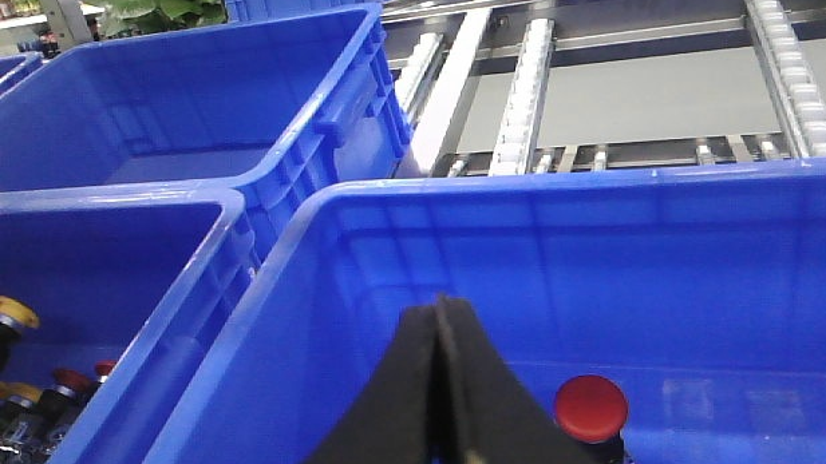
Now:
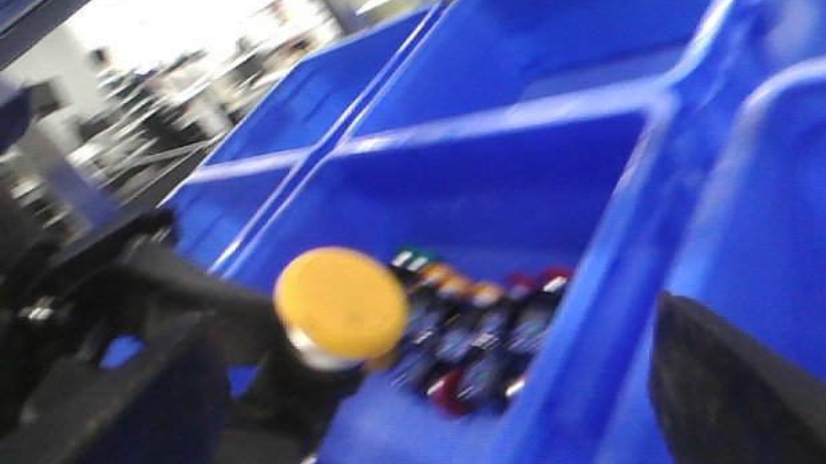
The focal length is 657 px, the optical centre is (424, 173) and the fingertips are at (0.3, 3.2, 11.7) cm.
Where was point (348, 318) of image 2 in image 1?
out of view
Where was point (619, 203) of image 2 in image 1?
[174, 294]
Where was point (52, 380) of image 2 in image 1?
out of view
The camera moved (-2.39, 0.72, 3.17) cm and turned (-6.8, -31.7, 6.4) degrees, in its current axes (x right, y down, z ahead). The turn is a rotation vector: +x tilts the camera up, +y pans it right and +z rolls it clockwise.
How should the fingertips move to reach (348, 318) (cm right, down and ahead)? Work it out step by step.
Match in image 1: out of view, so can't triangulate
Depth ≈ 18.6 cm
Right of the camera = (x - centre x) * depth / focal length = (348 - 424) * 18.6 / 657 = -2.2 cm
Down from the camera = (y - centre y) * depth / focal length = (318 - 173) * 18.6 / 657 = 4.1 cm
From the fingertips = (right, down, depth) - fingertips = (-2.2, 4.1, 18.6) - (0.3, 3.2, 11.7) = (-2.5, 0.9, 6.9) cm
Between the fingers? no
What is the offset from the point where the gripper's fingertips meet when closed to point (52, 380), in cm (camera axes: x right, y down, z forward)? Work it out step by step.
Match in image 1: out of view, so can't triangulate
Depth ≈ 19.1 cm
Right of the camera ≈ -10.7 cm
Down from the camera ≈ 5.9 cm
From the fingertips = (right, down, depth) - fingertips = (-10.7, 5.9, 19.1) - (0.3, 3.2, 11.7) = (-11.0, 2.7, 7.4) cm
Between the fingers? no
